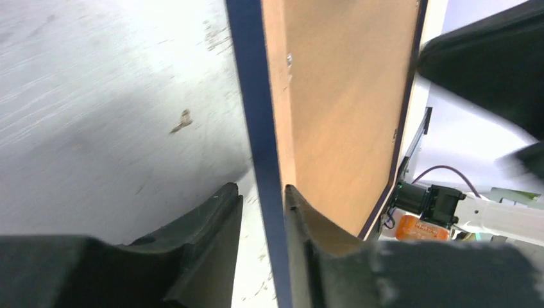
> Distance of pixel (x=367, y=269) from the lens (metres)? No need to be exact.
about 0.03 metres
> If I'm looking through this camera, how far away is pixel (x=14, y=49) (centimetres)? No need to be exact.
about 7 centimetres
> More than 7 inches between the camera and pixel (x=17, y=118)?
no
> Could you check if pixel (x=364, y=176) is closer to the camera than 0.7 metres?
yes
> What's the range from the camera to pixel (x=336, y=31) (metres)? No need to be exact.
about 0.19 metres
